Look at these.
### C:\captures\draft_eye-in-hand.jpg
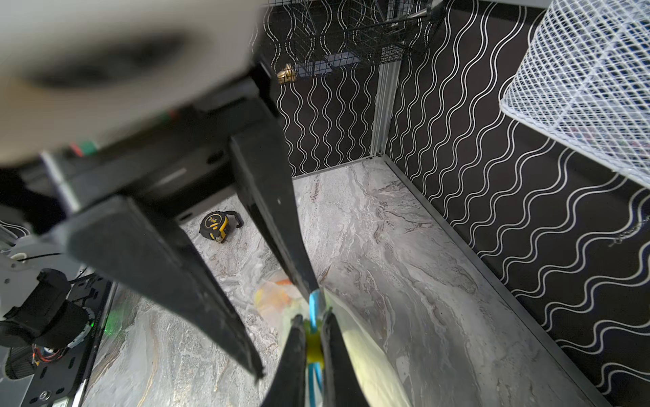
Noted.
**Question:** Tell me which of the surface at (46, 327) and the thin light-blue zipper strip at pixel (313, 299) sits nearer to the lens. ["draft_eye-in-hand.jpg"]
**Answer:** The thin light-blue zipper strip at pixel (313, 299)

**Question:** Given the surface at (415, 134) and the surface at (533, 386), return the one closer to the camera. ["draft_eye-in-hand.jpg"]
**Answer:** The surface at (533, 386)

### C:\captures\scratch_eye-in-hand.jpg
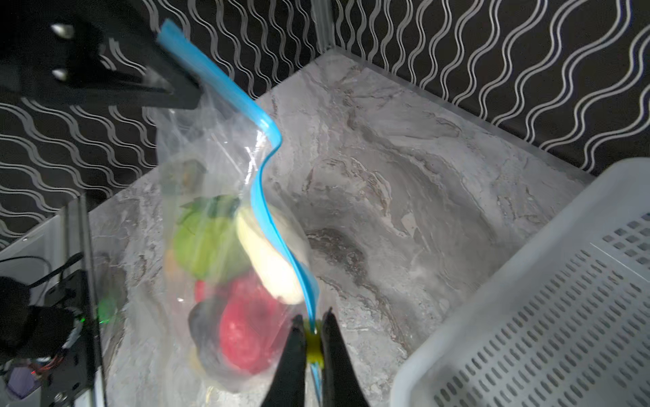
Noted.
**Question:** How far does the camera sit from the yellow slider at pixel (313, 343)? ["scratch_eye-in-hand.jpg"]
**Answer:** Around 8.4 centimetres

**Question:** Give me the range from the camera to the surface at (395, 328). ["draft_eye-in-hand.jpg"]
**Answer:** Around 38.6 centimetres

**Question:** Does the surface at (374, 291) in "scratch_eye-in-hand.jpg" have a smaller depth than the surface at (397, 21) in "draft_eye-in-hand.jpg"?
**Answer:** Yes

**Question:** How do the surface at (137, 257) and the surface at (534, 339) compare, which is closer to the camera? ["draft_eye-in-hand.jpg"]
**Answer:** The surface at (137, 257)

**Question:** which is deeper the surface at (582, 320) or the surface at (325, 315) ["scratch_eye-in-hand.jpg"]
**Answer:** The surface at (582, 320)

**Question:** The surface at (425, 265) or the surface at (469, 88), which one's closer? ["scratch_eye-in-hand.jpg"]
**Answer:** The surface at (425, 265)

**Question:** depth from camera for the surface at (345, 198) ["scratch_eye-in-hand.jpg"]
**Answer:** Around 39.1 centimetres

